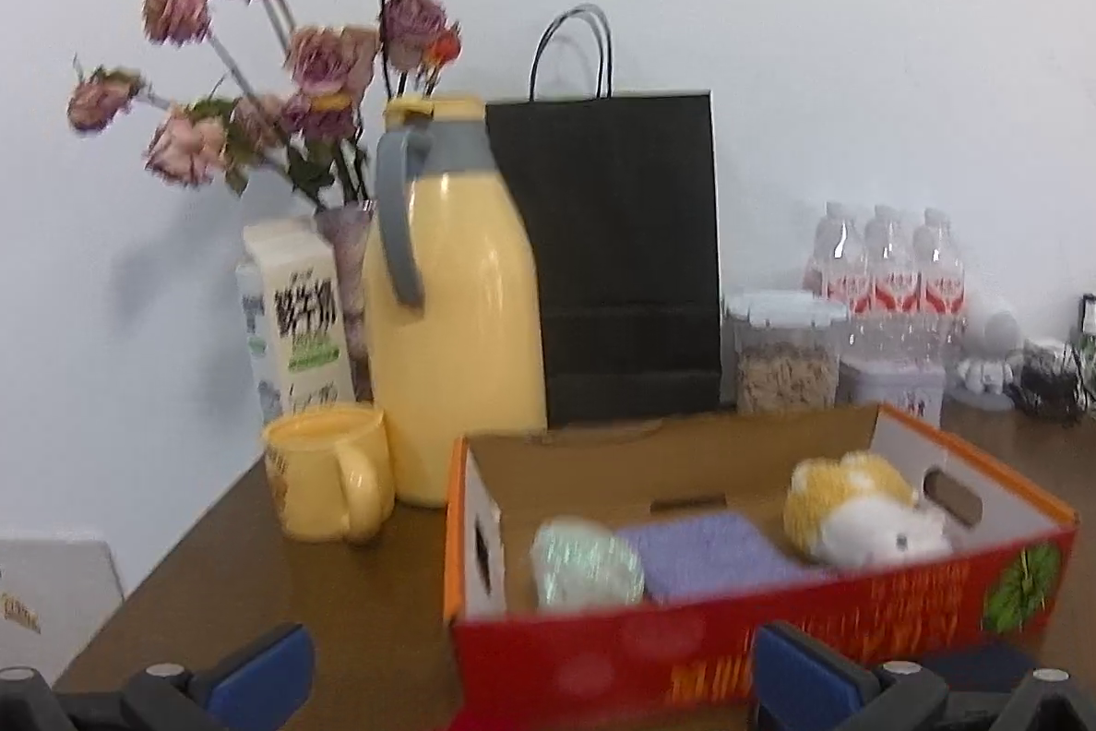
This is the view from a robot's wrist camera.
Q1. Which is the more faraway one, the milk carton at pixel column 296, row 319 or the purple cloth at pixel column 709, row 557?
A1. The milk carton

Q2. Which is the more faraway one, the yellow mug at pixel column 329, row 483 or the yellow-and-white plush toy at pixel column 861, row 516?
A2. The yellow mug

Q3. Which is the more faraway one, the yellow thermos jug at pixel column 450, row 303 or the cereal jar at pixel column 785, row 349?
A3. The cereal jar

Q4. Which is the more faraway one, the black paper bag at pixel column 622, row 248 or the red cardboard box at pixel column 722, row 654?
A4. The black paper bag

